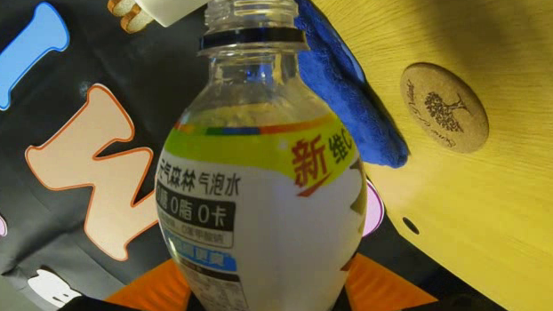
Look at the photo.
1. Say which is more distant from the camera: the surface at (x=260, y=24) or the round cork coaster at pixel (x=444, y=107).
the round cork coaster at pixel (x=444, y=107)
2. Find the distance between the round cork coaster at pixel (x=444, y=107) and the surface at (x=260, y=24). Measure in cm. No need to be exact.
22 cm
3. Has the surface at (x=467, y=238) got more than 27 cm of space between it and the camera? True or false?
true
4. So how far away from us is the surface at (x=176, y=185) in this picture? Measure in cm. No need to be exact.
8 cm
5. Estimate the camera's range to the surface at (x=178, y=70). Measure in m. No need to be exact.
0.59 m
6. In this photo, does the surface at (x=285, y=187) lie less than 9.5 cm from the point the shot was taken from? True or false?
true
